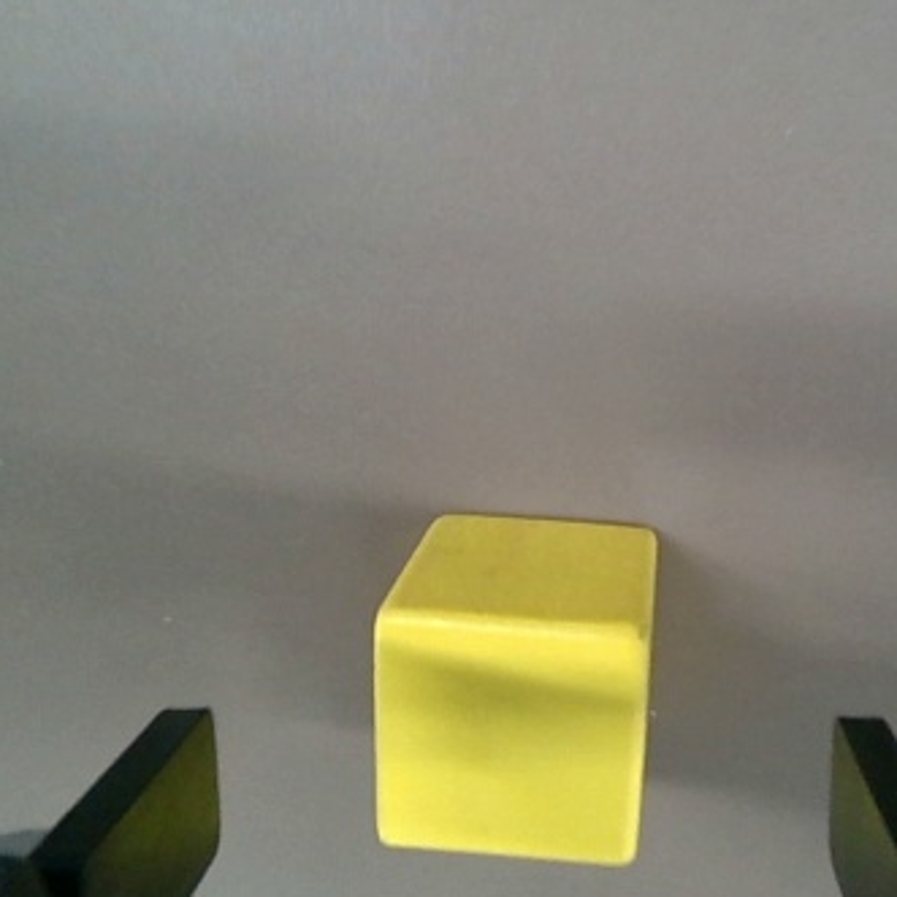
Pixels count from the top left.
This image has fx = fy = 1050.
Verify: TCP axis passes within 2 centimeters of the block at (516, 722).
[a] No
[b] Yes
[b] Yes
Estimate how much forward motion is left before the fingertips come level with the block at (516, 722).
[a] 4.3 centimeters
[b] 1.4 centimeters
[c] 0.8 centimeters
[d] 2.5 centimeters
[d] 2.5 centimeters
